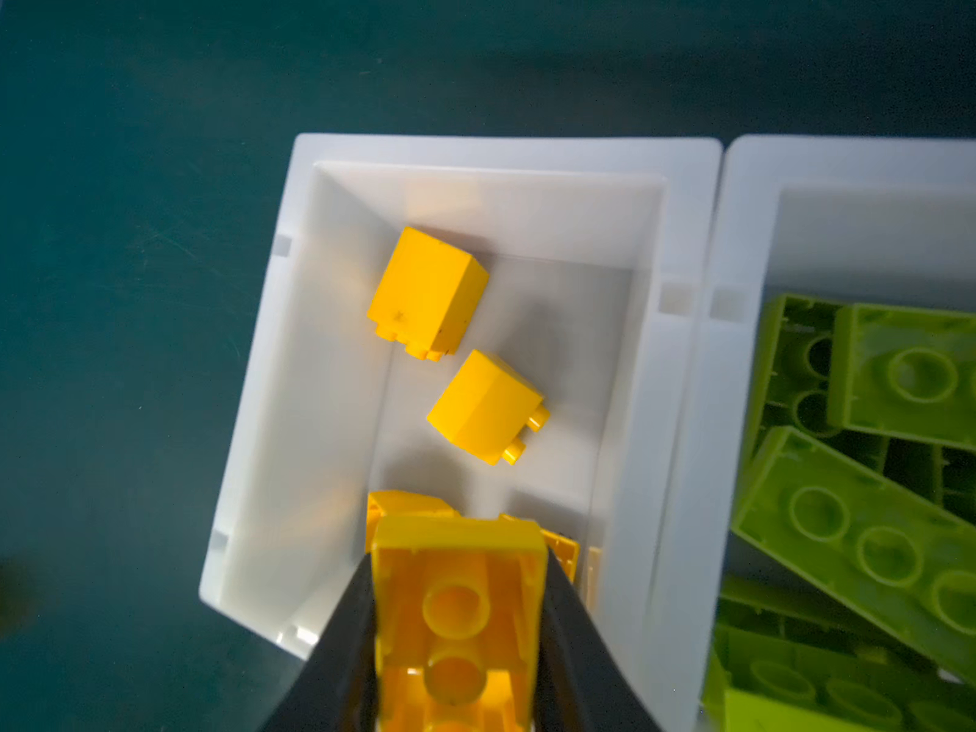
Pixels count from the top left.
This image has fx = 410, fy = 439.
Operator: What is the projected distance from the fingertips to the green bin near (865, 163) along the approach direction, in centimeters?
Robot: approx. 3.3 centimeters
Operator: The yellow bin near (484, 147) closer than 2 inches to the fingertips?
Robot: nope
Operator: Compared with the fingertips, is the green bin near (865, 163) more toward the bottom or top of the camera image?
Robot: top
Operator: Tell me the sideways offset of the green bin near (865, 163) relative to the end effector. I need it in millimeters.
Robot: 86 millimeters to the right
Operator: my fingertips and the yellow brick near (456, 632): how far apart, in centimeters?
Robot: approx. 2.2 centimeters
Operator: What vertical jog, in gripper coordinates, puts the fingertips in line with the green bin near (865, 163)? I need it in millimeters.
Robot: 82 millimeters up
